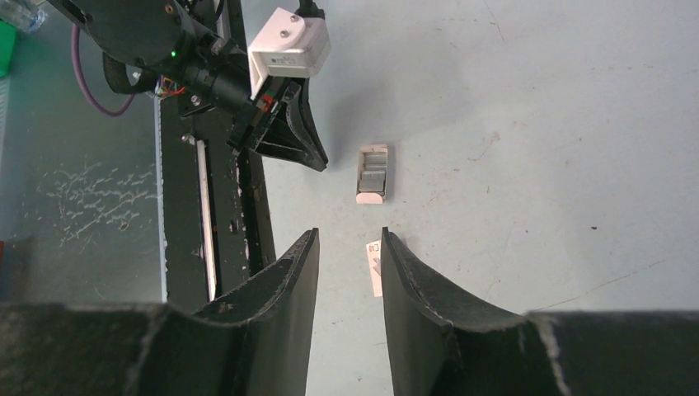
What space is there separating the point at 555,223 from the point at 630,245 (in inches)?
2.37

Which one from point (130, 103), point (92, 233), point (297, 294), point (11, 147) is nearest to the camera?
point (297, 294)

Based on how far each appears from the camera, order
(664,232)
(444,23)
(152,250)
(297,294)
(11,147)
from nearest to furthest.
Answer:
(297,294)
(664,232)
(444,23)
(152,250)
(11,147)

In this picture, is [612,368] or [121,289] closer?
[612,368]

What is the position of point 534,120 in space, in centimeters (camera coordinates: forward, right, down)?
(35.8, 18.4, -7.9)

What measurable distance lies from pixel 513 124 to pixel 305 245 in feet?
1.03

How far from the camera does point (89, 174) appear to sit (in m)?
0.54

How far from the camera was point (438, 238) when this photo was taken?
359 millimetres

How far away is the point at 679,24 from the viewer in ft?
1.11

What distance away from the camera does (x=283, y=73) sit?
266mm

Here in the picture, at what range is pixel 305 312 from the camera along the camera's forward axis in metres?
0.10

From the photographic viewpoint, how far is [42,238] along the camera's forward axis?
537 mm

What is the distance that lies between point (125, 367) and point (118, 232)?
55.3cm

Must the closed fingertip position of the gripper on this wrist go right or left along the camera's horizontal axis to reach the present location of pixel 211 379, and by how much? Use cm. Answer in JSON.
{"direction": "left", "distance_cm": 1.6}

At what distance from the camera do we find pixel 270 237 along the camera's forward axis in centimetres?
43.3

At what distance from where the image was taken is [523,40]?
1.253ft

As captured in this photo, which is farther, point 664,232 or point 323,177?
point 323,177

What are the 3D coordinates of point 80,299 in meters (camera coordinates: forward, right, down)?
(0.483, -0.374, 0.140)

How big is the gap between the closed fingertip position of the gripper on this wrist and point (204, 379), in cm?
10.9

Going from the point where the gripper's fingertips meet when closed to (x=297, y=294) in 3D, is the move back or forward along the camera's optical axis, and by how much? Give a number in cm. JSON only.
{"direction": "back", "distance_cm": 6.1}

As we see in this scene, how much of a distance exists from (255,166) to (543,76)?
34.6 cm

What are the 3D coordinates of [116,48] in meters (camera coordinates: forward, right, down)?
(0.228, -0.153, -0.097)

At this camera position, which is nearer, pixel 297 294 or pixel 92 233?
pixel 297 294

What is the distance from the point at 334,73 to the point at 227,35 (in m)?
0.20

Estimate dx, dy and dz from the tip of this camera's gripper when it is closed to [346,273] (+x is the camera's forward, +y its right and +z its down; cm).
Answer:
(23.1, -0.5, 6.3)

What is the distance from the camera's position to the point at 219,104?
31.9cm

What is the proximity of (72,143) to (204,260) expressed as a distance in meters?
0.34
